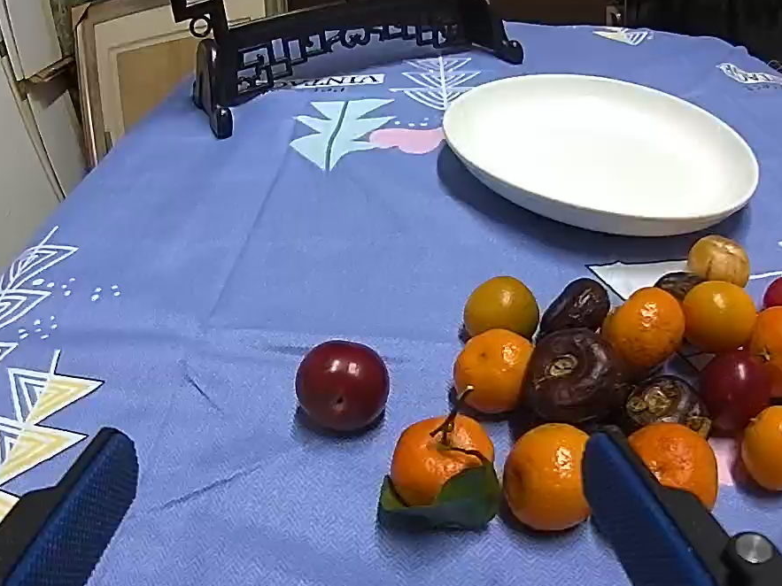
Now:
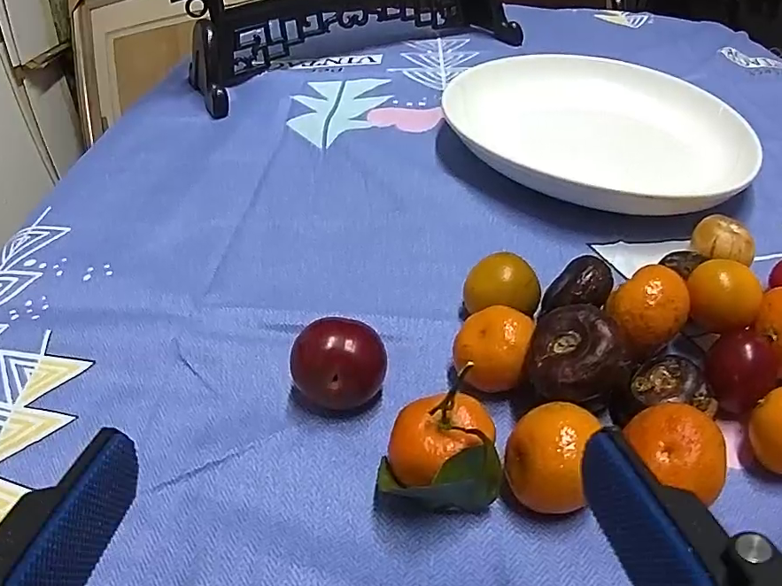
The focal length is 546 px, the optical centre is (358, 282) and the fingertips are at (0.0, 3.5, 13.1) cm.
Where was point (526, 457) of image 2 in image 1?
[524, 476]
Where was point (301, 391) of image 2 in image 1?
[306, 412]
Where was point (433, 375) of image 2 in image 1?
[434, 396]
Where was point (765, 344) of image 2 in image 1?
[758, 364]
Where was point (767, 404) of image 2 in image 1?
[759, 423]
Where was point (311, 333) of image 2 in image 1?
[316, 356]
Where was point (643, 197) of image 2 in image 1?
[641, 219]
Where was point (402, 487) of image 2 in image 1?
[405, 505]
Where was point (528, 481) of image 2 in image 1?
[525, 499]
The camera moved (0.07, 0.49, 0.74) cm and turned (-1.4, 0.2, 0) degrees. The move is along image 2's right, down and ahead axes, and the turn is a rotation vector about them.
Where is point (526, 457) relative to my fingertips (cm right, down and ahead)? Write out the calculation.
In image 1: (524, 476)
Lens distortion: too large to triangulate
Depth by eye ≈ 17.7 cm
Right of the camera ≈ 5.8 cm
Down from the camera ≈ 6.1 cm
Offset = (right, down, depth) - fingertips = (5.8, 6.1, 17.7) - (0.0, 3.5, 13.1) = (5.8, 2.6, 4.6) cm
If I closed now, would that point be between the fingertips? no
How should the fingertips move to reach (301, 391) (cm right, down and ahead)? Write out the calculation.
In image 1: (306, 412)
Lens distortion: small
Corrected for the turn = (306, 412) rotated by (1.4, -0.2, 0) degrees = (304, 398)
Shift in y = 398 - 391 = 7 px, too small to triangulate
Depth by eye ≈ 23.1 cm
Right of the camera = (x - centre x) * depth / focal length = (301 - 358) * 23.1 / 546 = -2.4 cm
Down from the camera = (y - centre y) * depth / focal length = (391 - 282) * 23.1 / 546 = 4.6 cm
Offset = (right, down, depth) - fingertips = (-2.4, 4.6, 23.1) - (0.0, 3.5, 13.1) = (-2.4, 1.1, 10.0) cm
If I closed now, would that point be between the fingertips? no
